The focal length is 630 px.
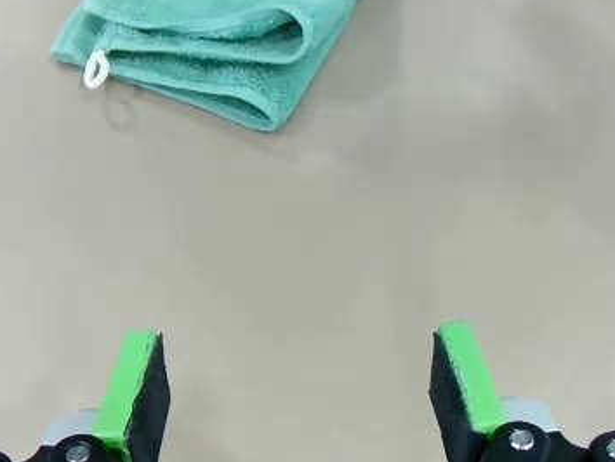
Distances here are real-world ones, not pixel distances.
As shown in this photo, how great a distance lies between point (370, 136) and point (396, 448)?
0.18 meters

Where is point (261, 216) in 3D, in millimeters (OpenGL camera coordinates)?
(-26, 8, -353)

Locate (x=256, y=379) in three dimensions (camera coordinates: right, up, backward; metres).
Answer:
(-0.026, -0.077, -0.318)

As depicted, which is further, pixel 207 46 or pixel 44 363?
pixel 207 46

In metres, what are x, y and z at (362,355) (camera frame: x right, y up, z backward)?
(0.029, -0.065, -0.325)

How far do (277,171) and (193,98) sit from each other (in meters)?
0.07

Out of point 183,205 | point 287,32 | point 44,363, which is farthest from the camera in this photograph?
point 287,32

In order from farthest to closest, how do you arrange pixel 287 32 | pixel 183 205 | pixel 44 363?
pixel 287 32, pixel 183 205, pixel 44 363

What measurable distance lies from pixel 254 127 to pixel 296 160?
1.28 inches

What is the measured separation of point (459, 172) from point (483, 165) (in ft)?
0.06

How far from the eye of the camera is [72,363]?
1.037 feet

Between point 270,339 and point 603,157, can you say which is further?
point 603,157

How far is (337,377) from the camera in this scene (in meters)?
0.32

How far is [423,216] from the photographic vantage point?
357 millimetres

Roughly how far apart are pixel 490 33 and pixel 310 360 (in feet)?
0.84

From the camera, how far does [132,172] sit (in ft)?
1.18

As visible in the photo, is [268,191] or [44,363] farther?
[268,191]

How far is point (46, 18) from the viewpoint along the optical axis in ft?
1.33

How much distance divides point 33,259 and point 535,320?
0.935ft

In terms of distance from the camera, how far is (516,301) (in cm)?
33.9

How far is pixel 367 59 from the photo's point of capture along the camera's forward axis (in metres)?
0.40

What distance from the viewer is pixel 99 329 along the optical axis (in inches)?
12.76

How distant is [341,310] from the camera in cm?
33.4
